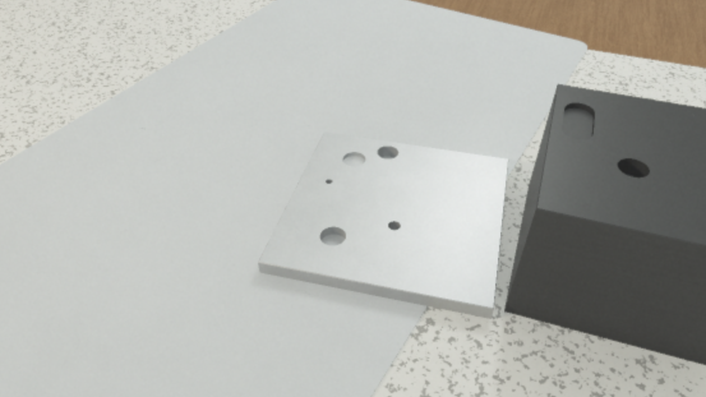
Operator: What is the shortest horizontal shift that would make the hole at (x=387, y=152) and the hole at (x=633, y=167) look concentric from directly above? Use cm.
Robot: 14.2 cm
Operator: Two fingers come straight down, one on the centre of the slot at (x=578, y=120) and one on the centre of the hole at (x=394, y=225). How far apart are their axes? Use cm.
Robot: 9.1 cm
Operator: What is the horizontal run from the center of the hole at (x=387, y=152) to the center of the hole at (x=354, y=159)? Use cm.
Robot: 2.3 cm
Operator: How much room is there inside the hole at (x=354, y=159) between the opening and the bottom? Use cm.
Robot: 0.3 cm
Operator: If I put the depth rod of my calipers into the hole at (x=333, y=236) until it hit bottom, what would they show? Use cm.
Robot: 0.6 cm
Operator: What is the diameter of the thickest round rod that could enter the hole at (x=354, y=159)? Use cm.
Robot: 1.5 cm
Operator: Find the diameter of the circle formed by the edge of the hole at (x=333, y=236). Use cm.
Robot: 1.5 cm
